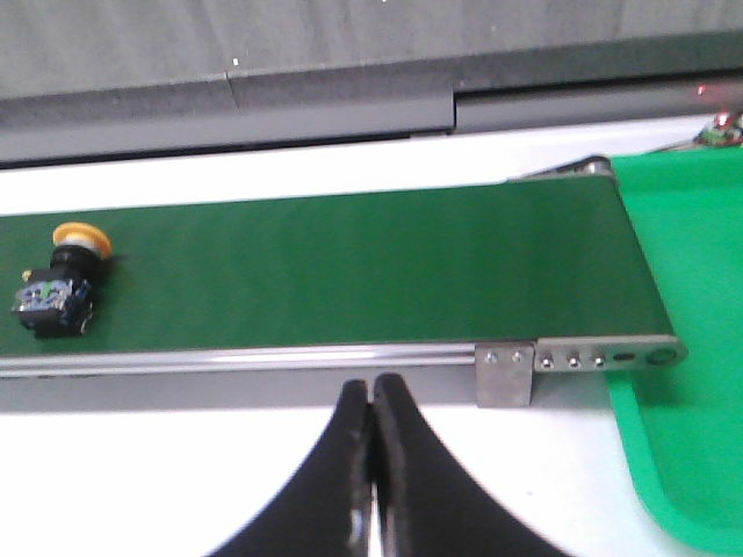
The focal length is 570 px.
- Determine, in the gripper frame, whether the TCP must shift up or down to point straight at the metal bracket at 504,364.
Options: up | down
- down
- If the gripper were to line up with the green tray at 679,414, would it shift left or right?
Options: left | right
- right
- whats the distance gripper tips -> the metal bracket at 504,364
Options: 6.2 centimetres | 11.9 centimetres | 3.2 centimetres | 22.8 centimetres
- 22.8 centimetres
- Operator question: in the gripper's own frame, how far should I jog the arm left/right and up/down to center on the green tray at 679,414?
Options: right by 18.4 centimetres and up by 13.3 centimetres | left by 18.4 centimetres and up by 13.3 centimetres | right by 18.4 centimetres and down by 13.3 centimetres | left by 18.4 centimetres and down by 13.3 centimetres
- right by 18.4 centimetres and down by 13.3 centimetres
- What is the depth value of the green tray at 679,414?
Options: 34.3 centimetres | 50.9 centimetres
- 34.3 centimetres
